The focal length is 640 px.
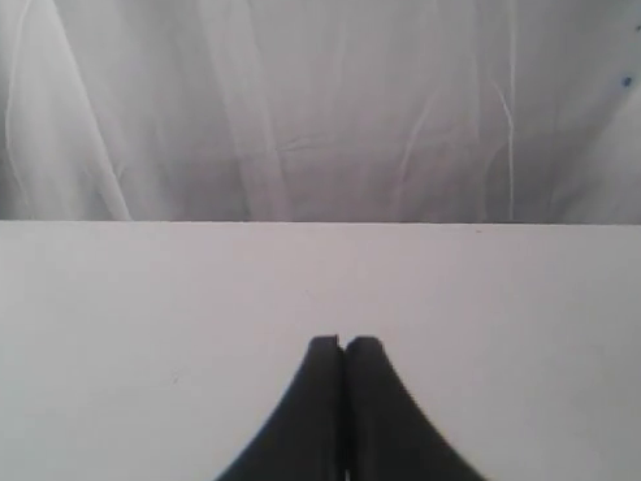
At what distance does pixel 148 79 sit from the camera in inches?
33.97

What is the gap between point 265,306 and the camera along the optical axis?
673mm

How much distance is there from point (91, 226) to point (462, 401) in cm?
55.1

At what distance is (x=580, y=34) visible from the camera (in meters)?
0.74

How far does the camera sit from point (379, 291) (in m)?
0.68

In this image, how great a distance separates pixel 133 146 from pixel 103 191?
98 mm

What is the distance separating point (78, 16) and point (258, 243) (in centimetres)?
38.2

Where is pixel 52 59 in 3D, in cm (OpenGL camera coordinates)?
(-36.2, 24.6, -87.2)

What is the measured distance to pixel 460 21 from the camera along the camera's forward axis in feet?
2.46

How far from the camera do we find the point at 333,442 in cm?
8.3

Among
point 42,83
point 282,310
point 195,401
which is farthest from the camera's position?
point 42,83

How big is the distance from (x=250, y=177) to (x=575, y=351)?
50.6 cm

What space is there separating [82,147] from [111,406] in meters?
0.49

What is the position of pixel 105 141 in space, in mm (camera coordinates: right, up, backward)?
(-307, 143, -923)

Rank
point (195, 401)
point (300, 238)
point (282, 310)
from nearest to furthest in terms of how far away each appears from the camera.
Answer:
point (195, 401) → point (282, 310) → point (300, 238)

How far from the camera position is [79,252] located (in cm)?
80.1

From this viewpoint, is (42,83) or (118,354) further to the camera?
(42,83)

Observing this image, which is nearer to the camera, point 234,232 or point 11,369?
point 11,369

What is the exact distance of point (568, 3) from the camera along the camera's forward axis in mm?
721

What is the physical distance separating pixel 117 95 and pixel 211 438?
21.38 inches

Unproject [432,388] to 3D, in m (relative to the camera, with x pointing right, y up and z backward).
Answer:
(0.095, -0.125, -0.551)

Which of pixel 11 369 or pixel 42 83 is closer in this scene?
pixel 11 369

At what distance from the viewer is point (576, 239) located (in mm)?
747
